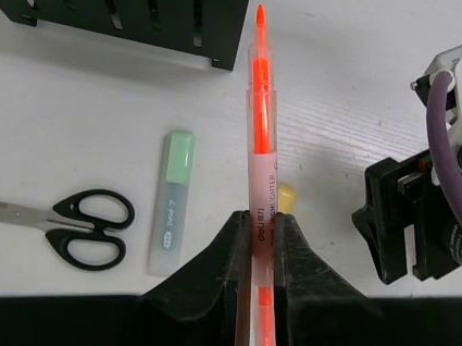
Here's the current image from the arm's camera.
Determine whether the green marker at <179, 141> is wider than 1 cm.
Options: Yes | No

Yes

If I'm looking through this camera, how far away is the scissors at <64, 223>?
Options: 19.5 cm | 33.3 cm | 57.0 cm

33.3 cm

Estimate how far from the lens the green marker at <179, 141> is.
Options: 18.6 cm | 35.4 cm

35.4 cm

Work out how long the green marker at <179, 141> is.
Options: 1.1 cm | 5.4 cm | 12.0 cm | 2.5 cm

12.0 cm

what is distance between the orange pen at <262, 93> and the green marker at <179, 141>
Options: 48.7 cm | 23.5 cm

23.5 cm

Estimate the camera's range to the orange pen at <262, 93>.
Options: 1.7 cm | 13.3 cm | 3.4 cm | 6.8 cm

13.3 cm

